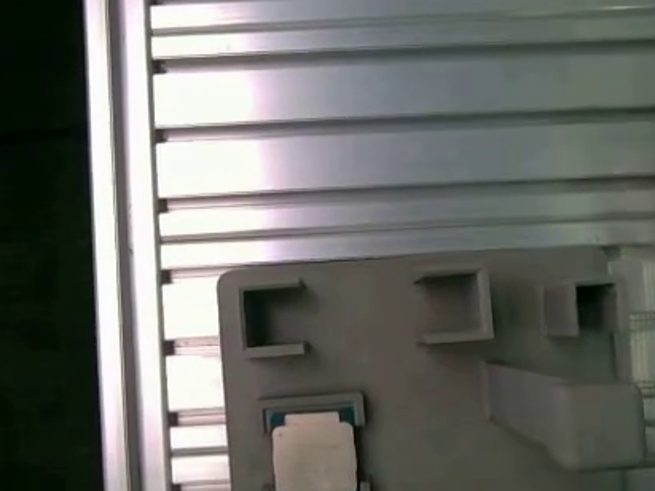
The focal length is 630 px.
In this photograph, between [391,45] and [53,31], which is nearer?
[391,45]

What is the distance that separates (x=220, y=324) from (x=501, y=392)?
6.08 inches

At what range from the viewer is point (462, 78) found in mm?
368

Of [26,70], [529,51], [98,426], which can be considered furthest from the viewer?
[26,70]

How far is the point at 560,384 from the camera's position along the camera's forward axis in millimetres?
213

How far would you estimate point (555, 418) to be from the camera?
0.688 ft

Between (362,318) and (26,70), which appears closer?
(362,318)

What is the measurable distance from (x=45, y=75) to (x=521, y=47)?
109.7cm

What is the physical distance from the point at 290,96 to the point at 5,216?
40.23 inches

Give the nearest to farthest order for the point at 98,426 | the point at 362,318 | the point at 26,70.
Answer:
1. the point at 362,318
2. the point at 98,426
3. the point at 26,70

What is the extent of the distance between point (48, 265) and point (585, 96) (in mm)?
1072

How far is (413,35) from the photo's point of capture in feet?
1.220

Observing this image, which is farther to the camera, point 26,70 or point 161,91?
point 26,70

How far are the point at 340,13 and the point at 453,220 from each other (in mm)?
135

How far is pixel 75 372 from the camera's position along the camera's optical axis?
1.169 metres

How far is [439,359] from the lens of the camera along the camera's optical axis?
343 mm

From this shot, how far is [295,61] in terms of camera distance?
0.371 metres

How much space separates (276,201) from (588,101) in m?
0.187

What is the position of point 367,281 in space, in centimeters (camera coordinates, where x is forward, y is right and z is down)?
(35.0, 2.2, 2.0)

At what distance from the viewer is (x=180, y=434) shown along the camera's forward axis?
34.6cm

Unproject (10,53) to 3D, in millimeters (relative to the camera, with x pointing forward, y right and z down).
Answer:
(1241, -599, -361)

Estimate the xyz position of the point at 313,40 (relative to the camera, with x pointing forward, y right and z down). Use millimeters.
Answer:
(372, -8, -116)

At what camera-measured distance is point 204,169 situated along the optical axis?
1.195 ft
